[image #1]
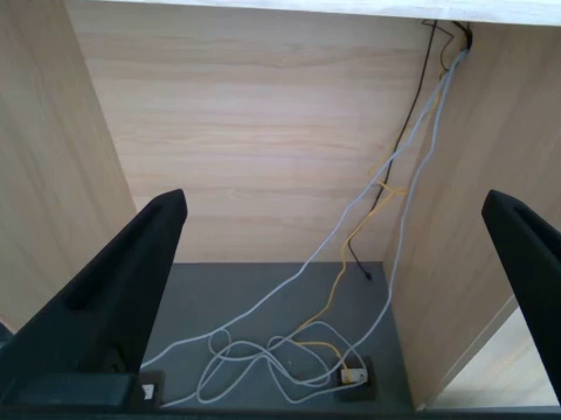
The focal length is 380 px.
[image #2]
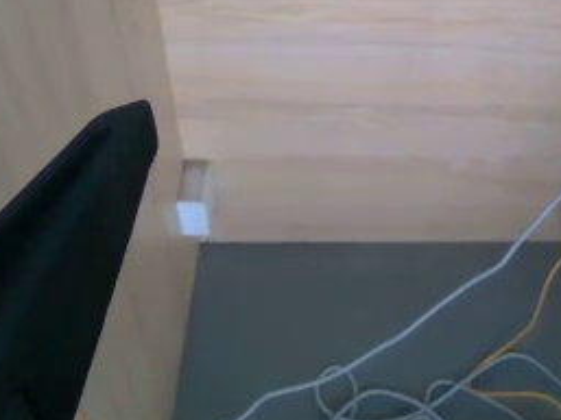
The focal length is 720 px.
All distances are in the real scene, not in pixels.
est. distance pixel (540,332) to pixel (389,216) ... 286 mm
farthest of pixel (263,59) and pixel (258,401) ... pixel (258,401)
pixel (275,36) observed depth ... 888 mm
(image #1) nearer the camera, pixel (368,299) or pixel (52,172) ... pixel (52,172)
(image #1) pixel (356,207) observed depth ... 1052 mm
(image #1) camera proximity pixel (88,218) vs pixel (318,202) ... pixel (88,218)
